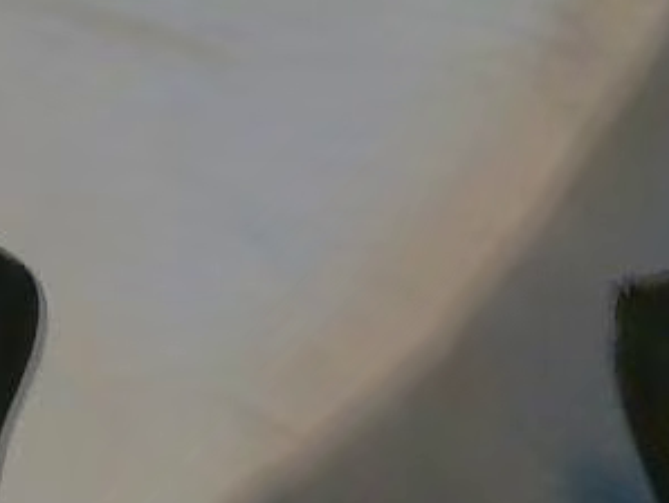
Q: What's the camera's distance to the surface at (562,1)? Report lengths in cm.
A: Roughly 44.0 centimeters.
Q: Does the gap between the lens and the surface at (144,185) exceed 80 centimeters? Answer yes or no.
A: No.
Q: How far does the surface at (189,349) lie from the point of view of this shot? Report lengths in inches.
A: Roughly 12.5 inches.
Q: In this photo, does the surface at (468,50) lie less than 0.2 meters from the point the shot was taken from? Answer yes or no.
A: No.
